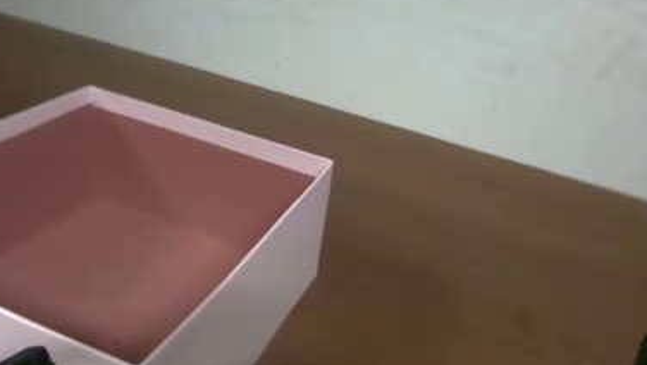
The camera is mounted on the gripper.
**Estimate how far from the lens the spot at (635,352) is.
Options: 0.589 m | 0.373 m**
0.373 m

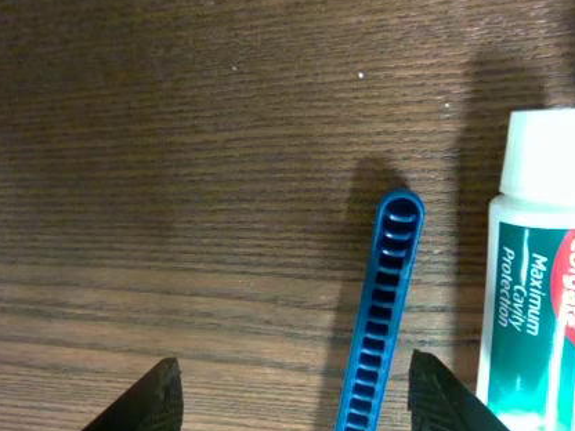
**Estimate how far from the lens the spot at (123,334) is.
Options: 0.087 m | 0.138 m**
0.138 m

